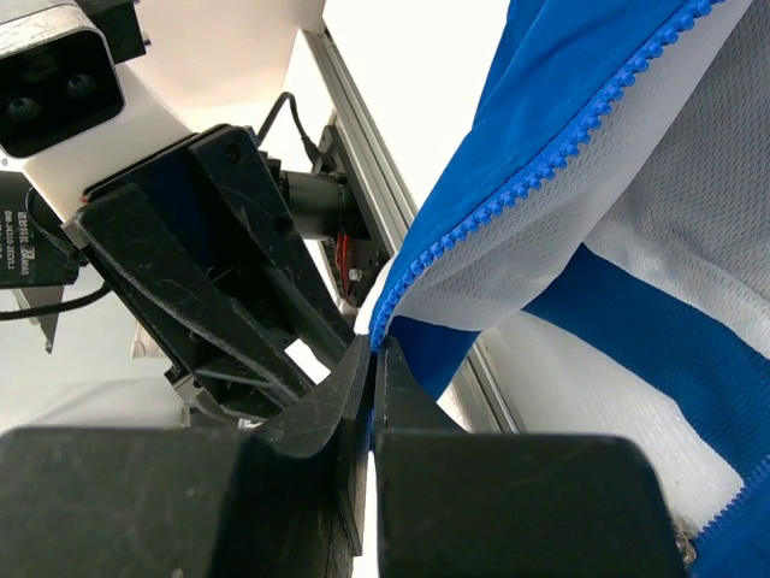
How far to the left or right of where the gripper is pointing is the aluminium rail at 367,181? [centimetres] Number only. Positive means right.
-2.1

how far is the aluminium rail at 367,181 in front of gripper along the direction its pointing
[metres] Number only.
0.256

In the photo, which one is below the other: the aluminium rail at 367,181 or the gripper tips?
the gripper tips

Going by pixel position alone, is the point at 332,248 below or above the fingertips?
above

